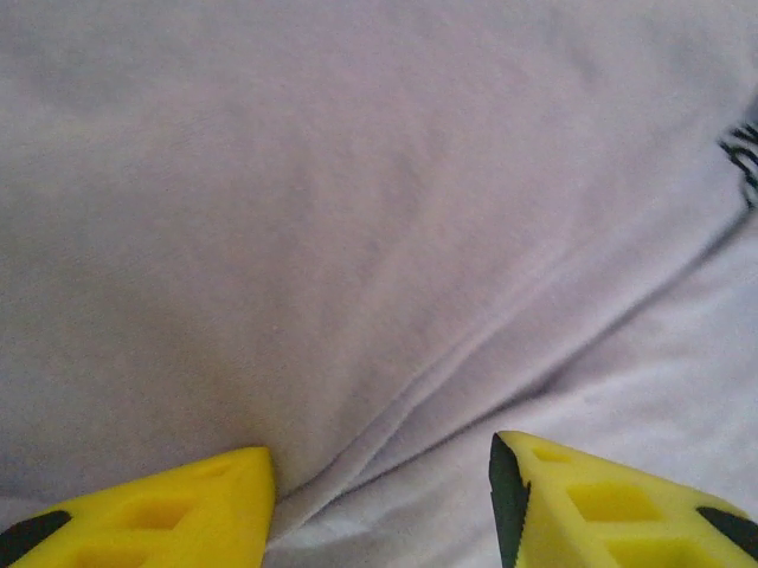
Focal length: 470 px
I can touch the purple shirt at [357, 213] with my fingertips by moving 0.005 metres to the left, 0.042 metres up and 0.028 metres forward.
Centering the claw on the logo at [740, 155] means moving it 0.126 metres to the right and 0.043 metres up.
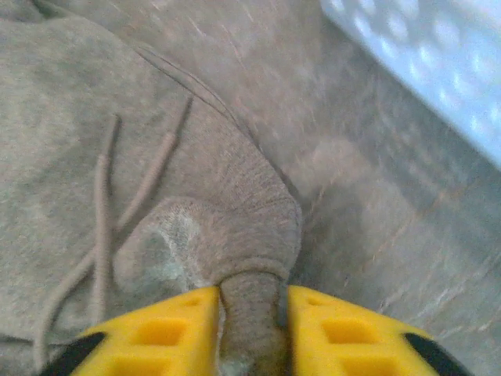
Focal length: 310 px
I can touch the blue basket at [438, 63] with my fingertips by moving 0.059 metres to the right, 0.065 metres up and 0.036 metres forward.
